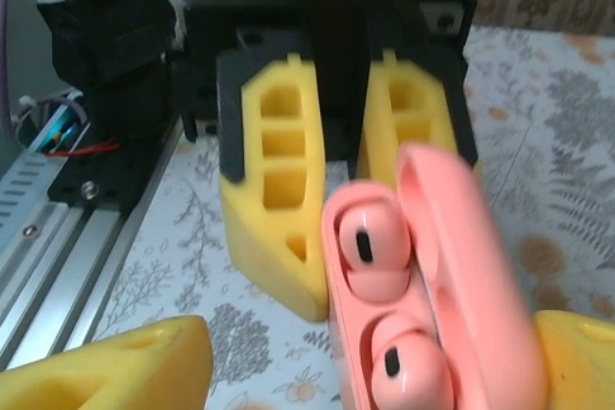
1. Moving the coral-pink charging case at pixel (475,304) horizontally to reach the earbud at pixel (373,230): right or left?
left
2. The gripper should steer clear of the earbud at pixel (373,230). Does that mean moving down or up in the image?
down
